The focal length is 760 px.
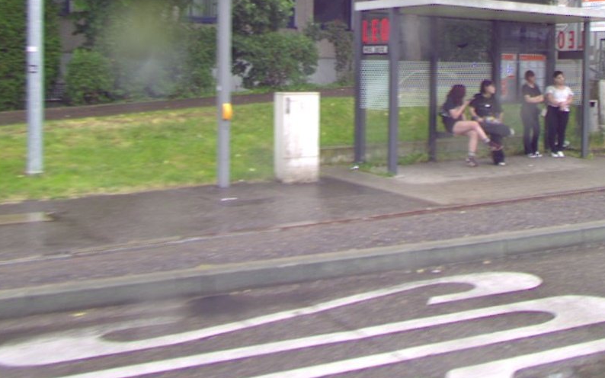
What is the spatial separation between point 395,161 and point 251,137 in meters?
2.44

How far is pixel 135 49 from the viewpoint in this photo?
15.2 metres

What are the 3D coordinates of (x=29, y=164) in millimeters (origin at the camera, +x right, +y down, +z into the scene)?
(-3402, -313, 9667)

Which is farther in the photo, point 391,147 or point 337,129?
point 337,129

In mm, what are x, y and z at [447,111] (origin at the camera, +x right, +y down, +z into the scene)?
(2340, -1193, 11999)

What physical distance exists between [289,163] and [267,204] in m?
1.65

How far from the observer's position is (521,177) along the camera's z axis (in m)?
10.6

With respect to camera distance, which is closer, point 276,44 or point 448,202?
point 448,202

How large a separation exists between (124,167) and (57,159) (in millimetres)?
866

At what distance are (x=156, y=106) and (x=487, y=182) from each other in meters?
6.05

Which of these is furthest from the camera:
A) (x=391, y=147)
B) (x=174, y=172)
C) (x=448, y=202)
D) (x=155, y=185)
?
(x=391, y=147)

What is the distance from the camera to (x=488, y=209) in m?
8.24

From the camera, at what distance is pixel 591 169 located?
11.6 metres

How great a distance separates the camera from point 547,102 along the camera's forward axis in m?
13.5

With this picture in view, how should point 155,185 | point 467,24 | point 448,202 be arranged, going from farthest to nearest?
point 467,24 → point 155,185 → point 448,202

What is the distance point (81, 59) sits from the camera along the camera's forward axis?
14.4m

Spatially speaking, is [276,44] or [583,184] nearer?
[583,184]

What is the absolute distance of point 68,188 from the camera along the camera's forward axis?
9.01 meters

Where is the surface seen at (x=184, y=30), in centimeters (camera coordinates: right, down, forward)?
(-261, -339, 1660)

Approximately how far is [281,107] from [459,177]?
269cm

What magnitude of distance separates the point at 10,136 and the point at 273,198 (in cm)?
431

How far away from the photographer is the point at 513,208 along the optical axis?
820 centimetres

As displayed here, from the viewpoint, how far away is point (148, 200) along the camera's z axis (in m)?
8.61
